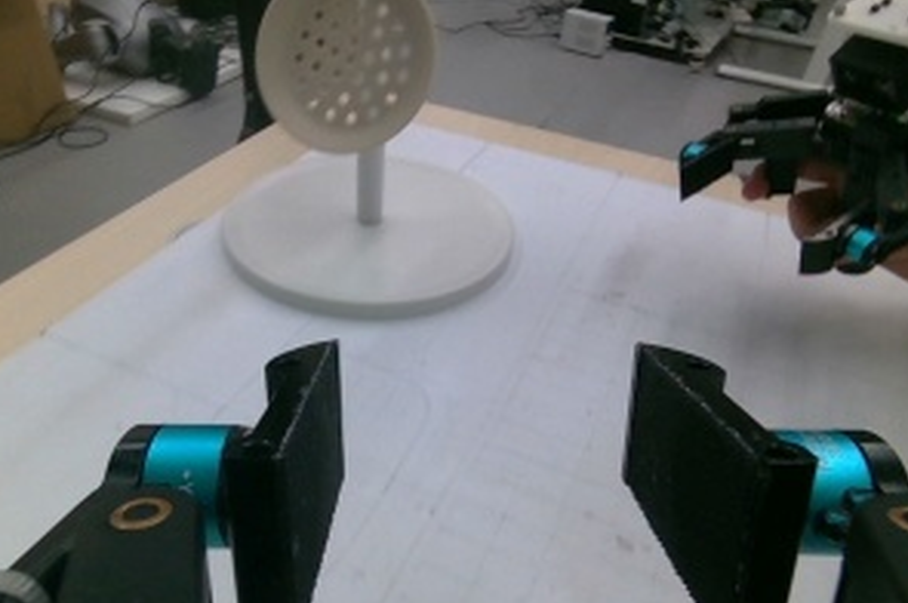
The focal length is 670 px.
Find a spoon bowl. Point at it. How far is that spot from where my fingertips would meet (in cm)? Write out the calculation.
Where the fingertips would meet: pixel (482, 401), depth ≈ 11.2 cm
Spoon bowl: pixel (358, 66), depth ≈ 37.3 cm
Ahead = object depth - fingertip depth = 37.3 - 11.2 = 26.1 cm
Right of the fingertips ≈ -4.4 cm
Down from the fingertips ≈ -17.2 cm
Total distance = √(ahead² + right² + down²) = √(26.1² + (-4.4)² + (-17.2)²) = 31.6 cm
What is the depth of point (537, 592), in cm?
28.0
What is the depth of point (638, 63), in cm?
307.5
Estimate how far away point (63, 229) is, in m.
1.610
